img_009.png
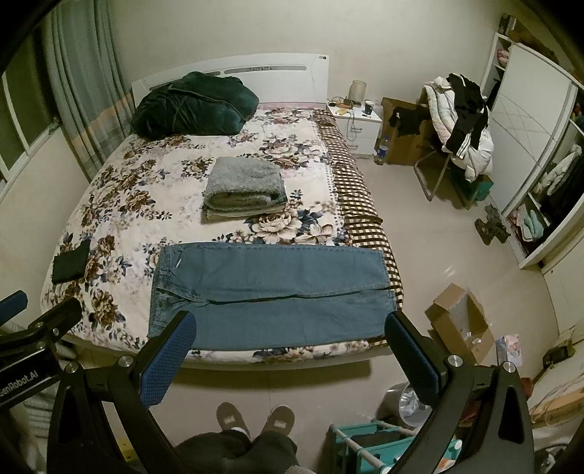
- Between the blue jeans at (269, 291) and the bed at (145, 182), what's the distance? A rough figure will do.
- about 1.0 m
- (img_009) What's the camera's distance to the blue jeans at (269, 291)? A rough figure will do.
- about 0.7 m
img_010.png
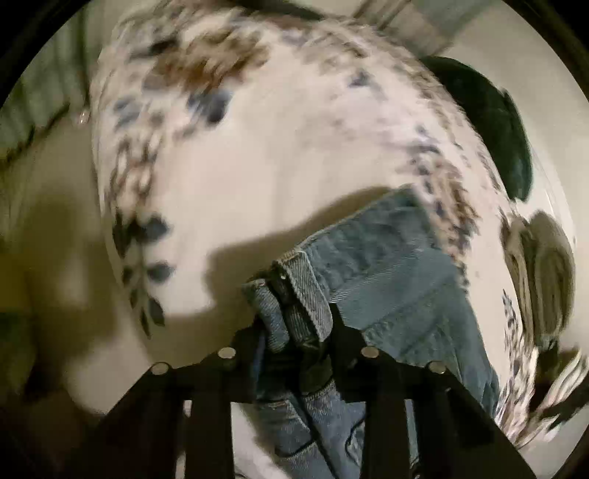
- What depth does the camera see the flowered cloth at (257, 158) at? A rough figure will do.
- about 0.2 m
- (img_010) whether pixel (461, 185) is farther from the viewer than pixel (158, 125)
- yes
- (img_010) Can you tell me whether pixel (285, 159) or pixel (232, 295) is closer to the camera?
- pixel (232, 295)
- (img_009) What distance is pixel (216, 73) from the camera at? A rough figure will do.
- about 1.5 m
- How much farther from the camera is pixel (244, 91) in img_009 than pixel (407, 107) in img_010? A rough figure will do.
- 1.0 m
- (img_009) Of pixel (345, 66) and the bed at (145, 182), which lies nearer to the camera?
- the bed at (145, 182)
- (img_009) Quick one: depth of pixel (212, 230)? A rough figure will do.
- about 0.9 m
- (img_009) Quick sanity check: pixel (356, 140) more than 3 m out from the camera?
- no
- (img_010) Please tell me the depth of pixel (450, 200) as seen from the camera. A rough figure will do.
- about 0.3 m
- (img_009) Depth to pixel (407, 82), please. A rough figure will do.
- about 1.6 m
